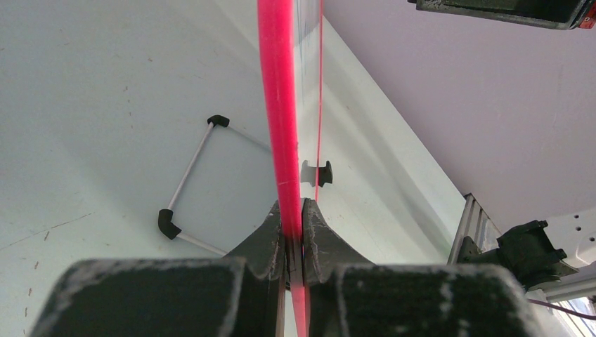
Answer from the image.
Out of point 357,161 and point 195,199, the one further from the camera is point 357,161.
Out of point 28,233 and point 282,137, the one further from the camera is point 28,233.
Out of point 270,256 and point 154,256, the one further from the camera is point 154,256.
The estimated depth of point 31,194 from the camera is 20 cm.
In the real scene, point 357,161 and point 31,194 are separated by 41 cm, point to point.
